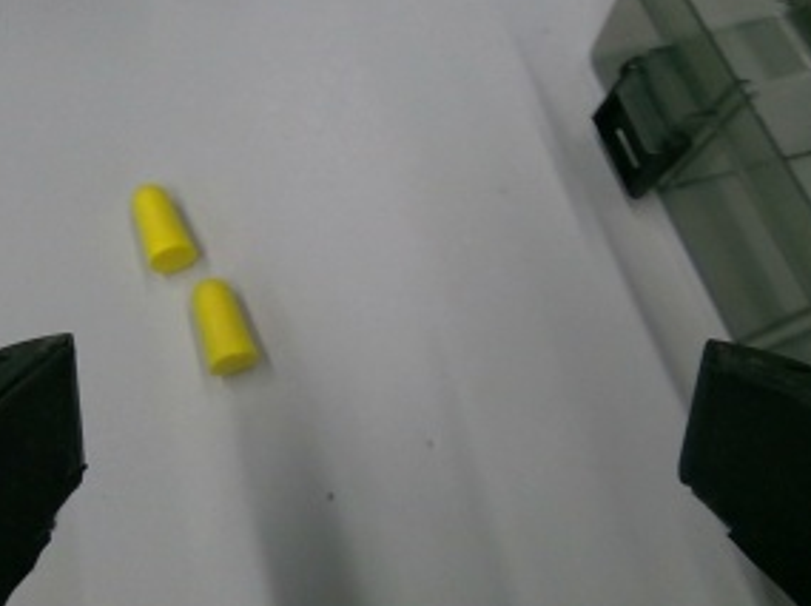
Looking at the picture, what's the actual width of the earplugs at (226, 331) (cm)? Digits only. 1.2
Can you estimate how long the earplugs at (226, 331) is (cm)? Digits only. 2.5
